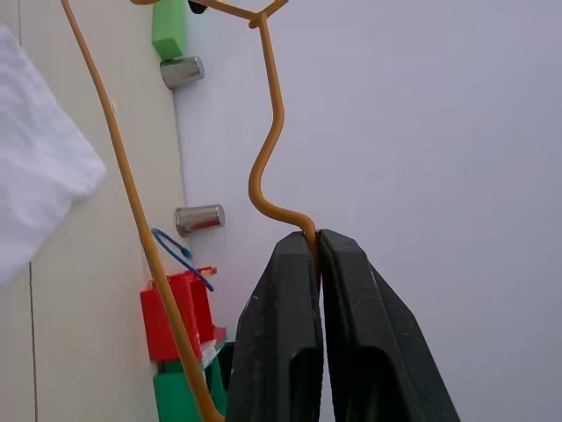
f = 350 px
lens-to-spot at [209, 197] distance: 0.746 m
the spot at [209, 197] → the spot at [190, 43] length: 0.361 m
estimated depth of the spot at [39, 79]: 0.370 m
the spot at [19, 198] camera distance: 0.295 m
